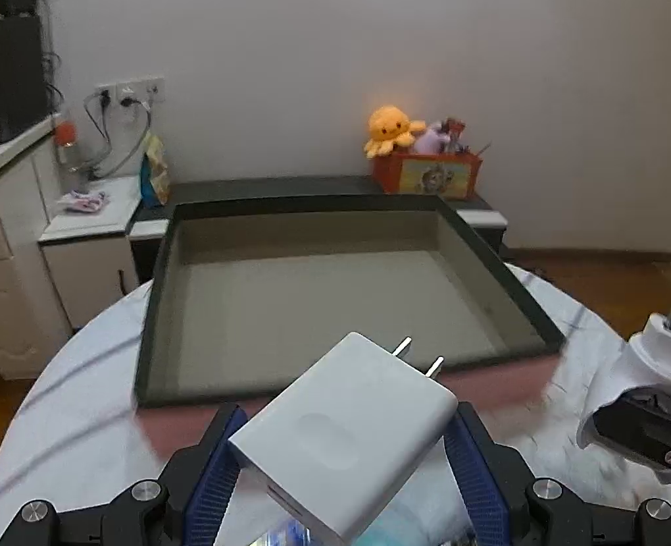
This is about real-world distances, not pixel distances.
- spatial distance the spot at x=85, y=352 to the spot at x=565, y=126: 178.6 centimetres
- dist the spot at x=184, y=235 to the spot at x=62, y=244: 84.6 centimetres
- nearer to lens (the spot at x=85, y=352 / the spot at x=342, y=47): the spot at x=85, y=352
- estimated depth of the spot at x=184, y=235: 36.5 centimetres
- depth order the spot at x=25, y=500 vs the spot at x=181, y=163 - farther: the spot at x=181, y=163
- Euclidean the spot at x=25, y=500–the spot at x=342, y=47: 133.0 centimetres
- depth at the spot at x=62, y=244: 94.2 centimetres
